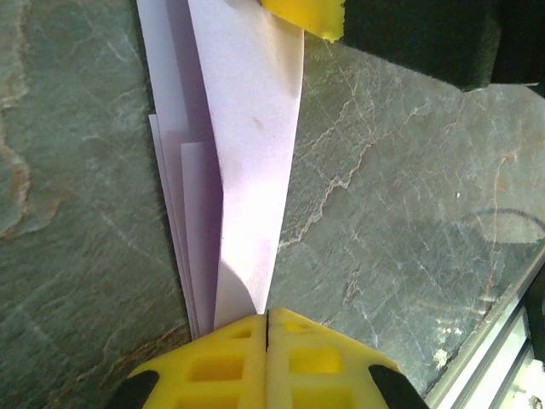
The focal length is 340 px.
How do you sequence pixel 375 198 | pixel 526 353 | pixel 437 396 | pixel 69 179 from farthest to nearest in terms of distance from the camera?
pixel 526 353 → pixel 437 396 → pixel 375 198 → pixel 69 179

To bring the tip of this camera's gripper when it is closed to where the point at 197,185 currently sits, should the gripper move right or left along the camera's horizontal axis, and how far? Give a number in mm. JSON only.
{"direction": "left", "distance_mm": 19}

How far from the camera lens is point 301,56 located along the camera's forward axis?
0.107 meters

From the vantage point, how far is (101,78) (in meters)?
0.073

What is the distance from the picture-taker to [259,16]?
95 mm

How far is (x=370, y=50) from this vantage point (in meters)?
0.078

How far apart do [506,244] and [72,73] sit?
0.254 m

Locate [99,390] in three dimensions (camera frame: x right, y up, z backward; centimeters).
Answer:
(-3.6, -4.0, -7.1)

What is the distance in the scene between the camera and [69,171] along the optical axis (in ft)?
0.226

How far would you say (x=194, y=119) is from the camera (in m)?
0.085

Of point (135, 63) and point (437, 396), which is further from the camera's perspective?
point (437, 396)

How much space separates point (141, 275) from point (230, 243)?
0.93 inches

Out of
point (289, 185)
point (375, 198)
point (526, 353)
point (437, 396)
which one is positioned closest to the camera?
point (289, 185)

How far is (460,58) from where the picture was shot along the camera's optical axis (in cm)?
7.3

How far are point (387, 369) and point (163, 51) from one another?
85 mm

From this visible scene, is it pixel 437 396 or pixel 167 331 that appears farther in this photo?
pixel 437 396

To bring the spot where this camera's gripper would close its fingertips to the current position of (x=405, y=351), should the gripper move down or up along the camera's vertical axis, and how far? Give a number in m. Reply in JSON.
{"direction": "down", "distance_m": 0.028}

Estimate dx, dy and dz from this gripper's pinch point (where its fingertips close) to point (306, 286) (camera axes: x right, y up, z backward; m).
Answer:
(0.011, 0.008, -0.015)

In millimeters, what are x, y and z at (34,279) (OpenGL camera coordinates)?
(-46, -15, -65)

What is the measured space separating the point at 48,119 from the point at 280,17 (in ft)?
0.230

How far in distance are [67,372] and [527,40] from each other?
119 mm

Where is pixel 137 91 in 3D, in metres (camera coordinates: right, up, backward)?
(-0.031, 0.027, -0.078)

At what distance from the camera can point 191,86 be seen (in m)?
0.085

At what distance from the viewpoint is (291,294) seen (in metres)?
0.105

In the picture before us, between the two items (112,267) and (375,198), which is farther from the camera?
(375,198)

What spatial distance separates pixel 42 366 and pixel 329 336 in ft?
0.193

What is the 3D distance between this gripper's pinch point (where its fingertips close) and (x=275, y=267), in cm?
1.8
